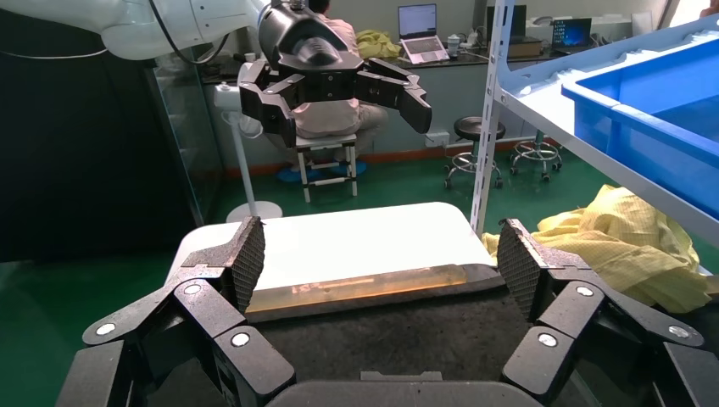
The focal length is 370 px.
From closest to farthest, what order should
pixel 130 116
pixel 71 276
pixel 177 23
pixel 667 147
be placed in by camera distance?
pixel 667 147 → pixel 177 23 → pixel 130 116 → pixel 71 276

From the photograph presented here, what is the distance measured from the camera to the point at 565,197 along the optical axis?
232.9cm

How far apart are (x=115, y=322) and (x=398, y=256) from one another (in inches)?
23.50

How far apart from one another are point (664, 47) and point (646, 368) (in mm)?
740

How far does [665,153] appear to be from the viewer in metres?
0.315

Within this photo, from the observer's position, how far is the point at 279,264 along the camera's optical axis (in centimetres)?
65.5

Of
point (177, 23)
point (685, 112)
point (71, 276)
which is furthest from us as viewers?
point (71, 276)

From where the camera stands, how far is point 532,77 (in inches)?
24.41

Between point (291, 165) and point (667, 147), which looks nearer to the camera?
point (667, 147)

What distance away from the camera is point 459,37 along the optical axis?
2629 millimetres

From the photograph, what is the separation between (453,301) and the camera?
0.554m

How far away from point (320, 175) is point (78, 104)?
132.8 centimetres

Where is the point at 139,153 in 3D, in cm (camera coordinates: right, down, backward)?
(-97.5, -24.0, -160.9)

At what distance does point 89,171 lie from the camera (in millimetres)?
1621

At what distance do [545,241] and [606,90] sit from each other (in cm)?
35.9

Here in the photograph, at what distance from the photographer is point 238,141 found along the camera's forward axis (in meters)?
1.914

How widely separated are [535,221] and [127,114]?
2108mm

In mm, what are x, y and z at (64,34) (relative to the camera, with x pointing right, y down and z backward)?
(-1077, -627, -1324)

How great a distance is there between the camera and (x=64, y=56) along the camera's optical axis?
4.432 ft

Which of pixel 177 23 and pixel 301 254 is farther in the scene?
pixel 301 254

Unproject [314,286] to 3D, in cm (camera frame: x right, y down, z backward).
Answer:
(-7.5, 12.3, -57.9)

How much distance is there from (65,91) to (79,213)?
23.14 inches

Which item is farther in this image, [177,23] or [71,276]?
[71,276]
